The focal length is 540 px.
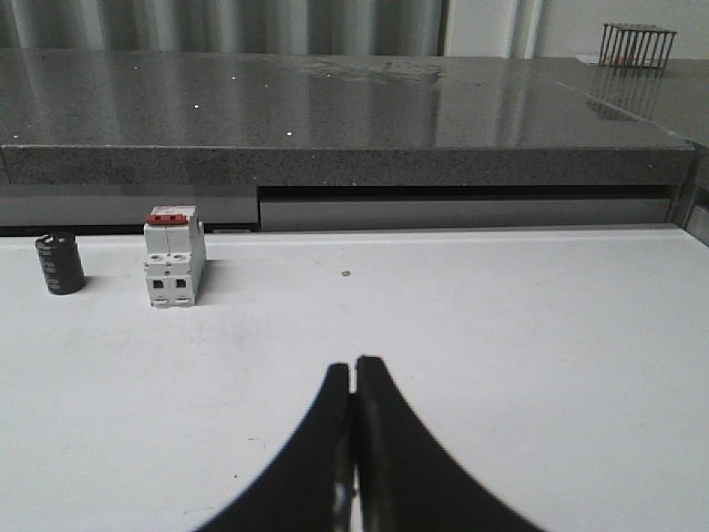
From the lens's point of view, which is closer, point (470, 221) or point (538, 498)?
point (538, 498)

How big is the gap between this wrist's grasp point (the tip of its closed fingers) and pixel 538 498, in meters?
0.237

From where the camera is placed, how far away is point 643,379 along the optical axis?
396 millimetres

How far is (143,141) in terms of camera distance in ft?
1.730

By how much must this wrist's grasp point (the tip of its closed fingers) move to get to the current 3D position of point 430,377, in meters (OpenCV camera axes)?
(0.054, 0.057, 0.274)

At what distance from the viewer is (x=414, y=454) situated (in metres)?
0.077

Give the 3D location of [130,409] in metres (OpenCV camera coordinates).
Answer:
(-0.142, 0.100, 0.353)

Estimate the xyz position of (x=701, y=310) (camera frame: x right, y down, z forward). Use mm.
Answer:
(305, 50, 479)

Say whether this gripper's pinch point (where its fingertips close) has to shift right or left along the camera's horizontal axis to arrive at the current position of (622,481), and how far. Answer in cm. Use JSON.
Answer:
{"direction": "right", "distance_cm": 15.3}

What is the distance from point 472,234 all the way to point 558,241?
0.301 feet

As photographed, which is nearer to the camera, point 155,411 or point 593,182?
point 155,411

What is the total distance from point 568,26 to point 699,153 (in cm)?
61.1

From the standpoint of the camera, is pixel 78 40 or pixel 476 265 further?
pixel 78 40

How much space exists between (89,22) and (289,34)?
352 millimetres

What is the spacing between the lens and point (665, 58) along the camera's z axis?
1049 mm

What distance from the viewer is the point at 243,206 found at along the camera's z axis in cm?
57.8

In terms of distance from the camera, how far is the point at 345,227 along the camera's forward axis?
603 mm

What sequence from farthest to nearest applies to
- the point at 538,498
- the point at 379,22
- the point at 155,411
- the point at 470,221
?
the point at 379,22
the point at 470,221
the point at 155,411
the point at 538,498

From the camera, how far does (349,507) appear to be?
0.214ft

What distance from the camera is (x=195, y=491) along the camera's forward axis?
301mm

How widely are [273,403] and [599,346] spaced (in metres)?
0.256

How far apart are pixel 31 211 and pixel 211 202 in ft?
0.575

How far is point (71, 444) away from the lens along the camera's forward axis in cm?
32.6

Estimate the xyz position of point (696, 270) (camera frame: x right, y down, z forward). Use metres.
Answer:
(0.341, 0.018, 0.544)

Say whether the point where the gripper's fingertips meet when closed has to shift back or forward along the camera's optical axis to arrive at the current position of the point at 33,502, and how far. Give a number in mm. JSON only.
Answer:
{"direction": "forward", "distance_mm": 175}

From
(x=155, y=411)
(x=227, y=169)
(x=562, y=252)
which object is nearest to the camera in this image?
(x=155, y=411)

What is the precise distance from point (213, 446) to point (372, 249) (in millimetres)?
279
